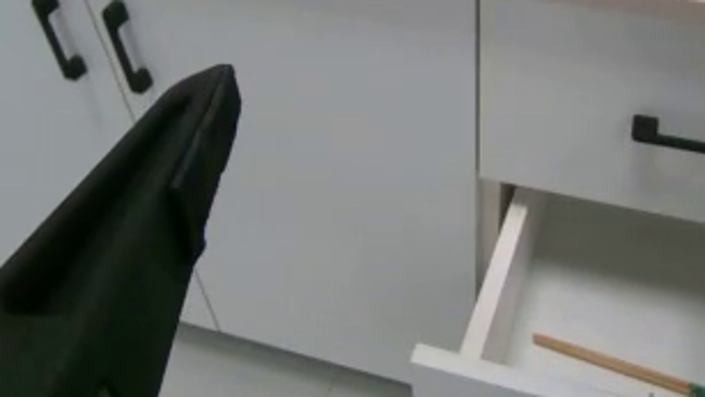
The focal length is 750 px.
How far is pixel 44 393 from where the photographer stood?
0.079 metres

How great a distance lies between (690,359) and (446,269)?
0.267 metres

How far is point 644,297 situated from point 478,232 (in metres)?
0.202

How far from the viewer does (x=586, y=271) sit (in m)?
0.817

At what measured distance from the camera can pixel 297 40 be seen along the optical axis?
666mm

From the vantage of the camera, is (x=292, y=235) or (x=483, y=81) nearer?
(x=483, y=81)

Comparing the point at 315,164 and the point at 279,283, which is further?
the point at 279,283

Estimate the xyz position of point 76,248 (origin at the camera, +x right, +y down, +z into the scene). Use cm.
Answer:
(-3.2, 0.6, 9.7)

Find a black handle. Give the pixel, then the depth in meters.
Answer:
(696, 141), 0.578 meters

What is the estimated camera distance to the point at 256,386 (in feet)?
3.780

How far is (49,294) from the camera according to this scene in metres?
0.092

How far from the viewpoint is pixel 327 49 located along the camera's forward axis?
65.9 cm

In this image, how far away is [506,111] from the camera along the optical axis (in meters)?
0.631

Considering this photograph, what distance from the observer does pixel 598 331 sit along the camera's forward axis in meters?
0.770

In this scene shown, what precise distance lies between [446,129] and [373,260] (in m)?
0.232

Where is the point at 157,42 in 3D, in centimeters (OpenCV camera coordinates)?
(-17.9, -14.7, 73.5)

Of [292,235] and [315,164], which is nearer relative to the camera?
[315,164]

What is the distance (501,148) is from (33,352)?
1.992ft
